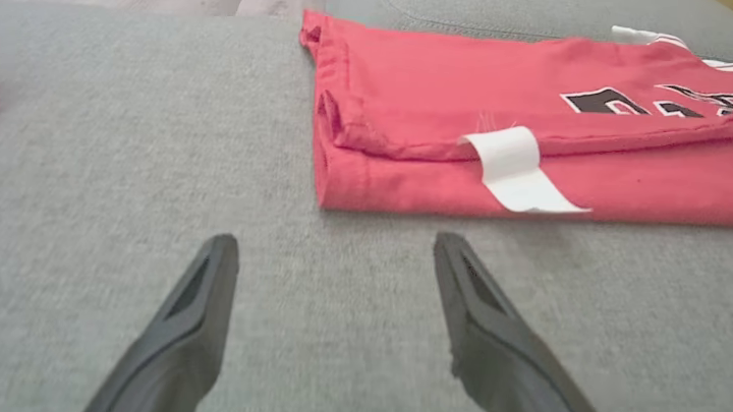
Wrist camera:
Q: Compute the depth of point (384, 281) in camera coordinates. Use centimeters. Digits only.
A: 16.5
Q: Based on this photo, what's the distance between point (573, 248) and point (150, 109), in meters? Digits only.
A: 0.189
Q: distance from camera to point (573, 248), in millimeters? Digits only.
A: 189
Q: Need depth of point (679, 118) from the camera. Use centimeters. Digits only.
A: 25.3
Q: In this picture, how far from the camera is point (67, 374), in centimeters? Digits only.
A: 12.6
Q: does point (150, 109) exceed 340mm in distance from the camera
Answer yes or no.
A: no
